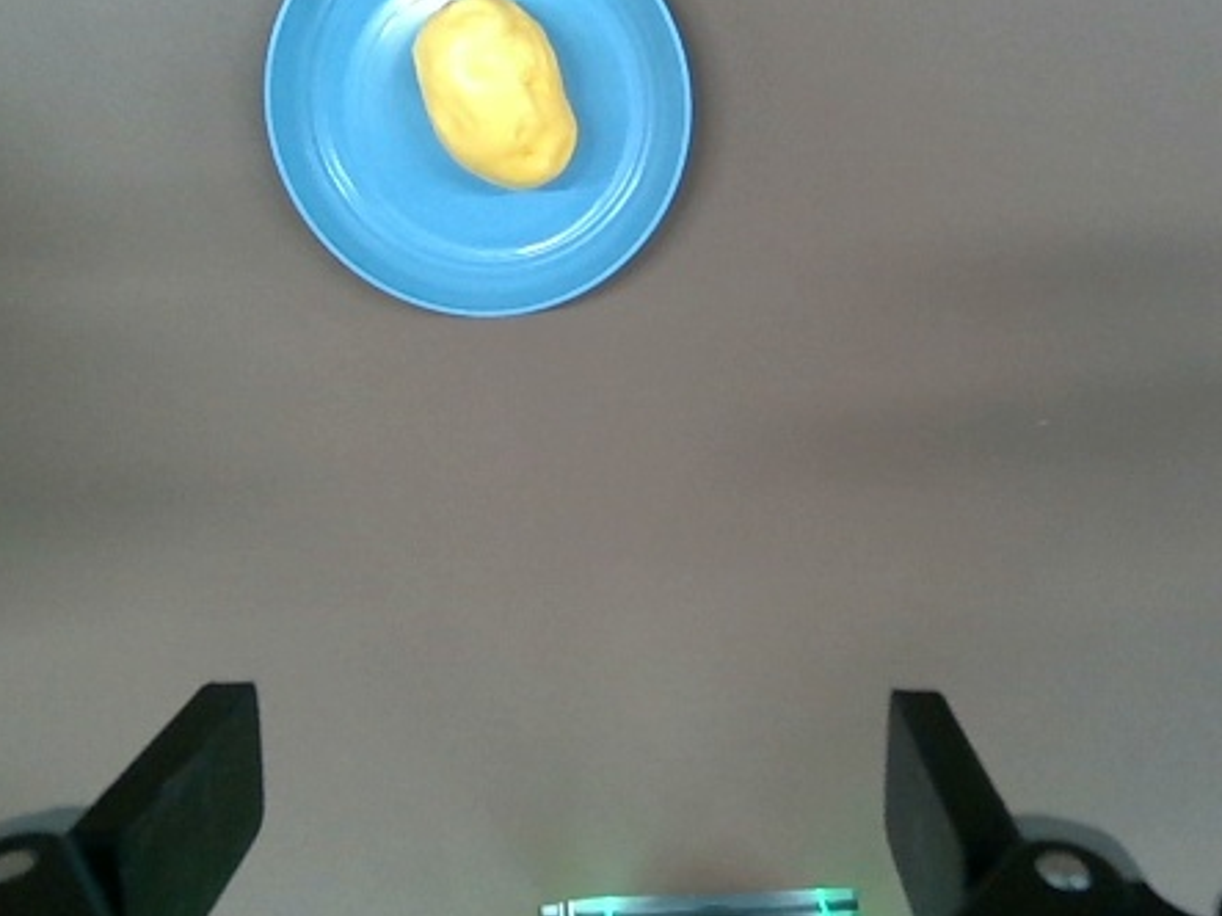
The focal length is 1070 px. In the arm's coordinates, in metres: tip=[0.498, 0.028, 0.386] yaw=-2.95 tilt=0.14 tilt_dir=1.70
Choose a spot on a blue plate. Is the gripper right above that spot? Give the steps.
Blue plate: at (456, 244)
Where the gripper would land: (630, 259)
Gap right in the picture ≈ -0.087 m
Gap up in the picture ≈ 0.006 m
Picture right, in the arm's axes = (cos(yaw), sin(yaw)) = (cos(-2.95), sin(-2.95)) = (-0.982, -0.190)
Picture up, in the arm's axes = (-sin(yaw), cos(yaw)) = (0.190, -0.982)
Move = gap right × picture right + gap up × picture up = -0.087 × (-0.982, -0.190) + 0.006 × (0.190, -0.982) = (0.087, 0.011) m
Target = tip + move = (0.498, 0.028) + (0.087, 0.011) = (0.585, 0.039) m
Length of the move = √(0.087² + 0.011²) = 0.088 m
Lined up (within 0.02 m)? 0.088 ≥ 0.02, so no
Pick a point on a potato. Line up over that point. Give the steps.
Potato: at (486, 59)
Where the gripper would land: (630, 259)
Gap right in the picture ≈ -0.061 m
Gap up in the picture ≈ 0.095 m
Picture right, in the arm's axes = (cos(yaw), sin(yaw)) = (cos(-2.95), sin(-2.95)) = (-0.982, -0.190)
Picture up, in the arm's axes = (-sin(yaw), cos(yaw)) = (0.190, -0.982)
Move = gap right × picture right + gap up × picture up = -0.061 × (-0.982, -0.190) + 0.095 × (0.190, -0.982) = (0.078, -0.082) m
Target = tip + move = (0.498, 0.028) + (0.078, -0.082) = (0.576, -0.054) m
Length of the move = √(0.078² + (-0.082)²) = 0.113 m
Lined up to begin with (within 0.02 m)? 0.113 ≥ 0.02, so no
